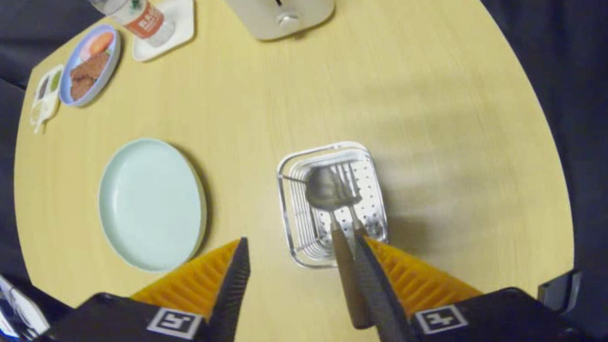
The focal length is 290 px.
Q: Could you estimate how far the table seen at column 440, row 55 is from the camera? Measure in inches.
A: 11.7 inches.
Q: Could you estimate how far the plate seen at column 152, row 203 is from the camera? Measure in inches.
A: 14.4 inches.
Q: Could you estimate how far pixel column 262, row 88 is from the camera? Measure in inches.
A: 13.9 inches.
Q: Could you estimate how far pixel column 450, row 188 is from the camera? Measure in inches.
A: 10.8 inches.
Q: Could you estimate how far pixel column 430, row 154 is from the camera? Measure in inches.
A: 11.2 inches.
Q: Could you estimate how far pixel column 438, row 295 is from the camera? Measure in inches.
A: 3.5 inches.
